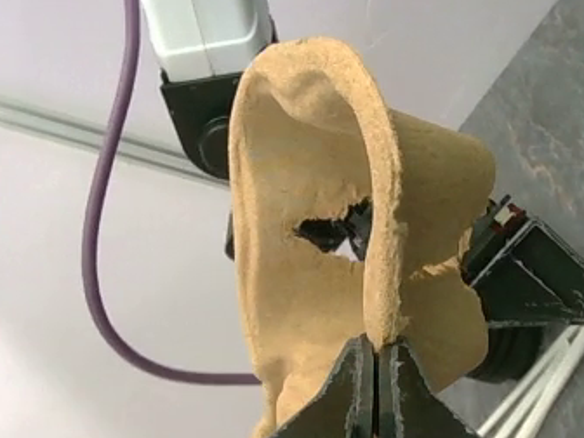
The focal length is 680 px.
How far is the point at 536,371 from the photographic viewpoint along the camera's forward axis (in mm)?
543

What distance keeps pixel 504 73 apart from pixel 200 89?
1.660ft

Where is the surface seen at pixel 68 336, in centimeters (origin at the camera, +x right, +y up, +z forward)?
(-26.0, -14.0, 83.7)

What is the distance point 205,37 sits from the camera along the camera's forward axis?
0.35m

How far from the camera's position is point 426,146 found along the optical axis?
0.14 m

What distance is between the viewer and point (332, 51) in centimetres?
14.5

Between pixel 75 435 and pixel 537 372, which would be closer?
pixel 537 372

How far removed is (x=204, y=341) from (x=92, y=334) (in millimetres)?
133

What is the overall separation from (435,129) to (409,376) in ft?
0.18

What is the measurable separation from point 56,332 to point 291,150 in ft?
2.31

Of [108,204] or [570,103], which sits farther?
[108,204]

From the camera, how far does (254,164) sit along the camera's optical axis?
0.21 metres

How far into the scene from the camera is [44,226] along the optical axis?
90.3cm

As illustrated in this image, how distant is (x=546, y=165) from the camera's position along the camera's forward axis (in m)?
0.62

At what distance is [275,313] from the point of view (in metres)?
0.22

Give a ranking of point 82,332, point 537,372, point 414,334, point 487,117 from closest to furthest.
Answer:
point 414,334, point 537,372, point 487,117, point 82,332

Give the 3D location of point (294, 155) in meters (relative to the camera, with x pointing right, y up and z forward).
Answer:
(0.001, 0.019, 0.206)

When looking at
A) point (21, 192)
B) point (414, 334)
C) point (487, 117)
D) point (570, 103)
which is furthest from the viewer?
point (21, 192)

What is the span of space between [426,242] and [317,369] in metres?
0.07

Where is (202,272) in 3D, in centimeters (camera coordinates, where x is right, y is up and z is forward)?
(-11.8, -7.3, 94.3)

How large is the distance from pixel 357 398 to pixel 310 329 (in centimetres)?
11.1

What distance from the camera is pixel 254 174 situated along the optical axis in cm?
21.2

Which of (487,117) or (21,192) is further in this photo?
(21,192)
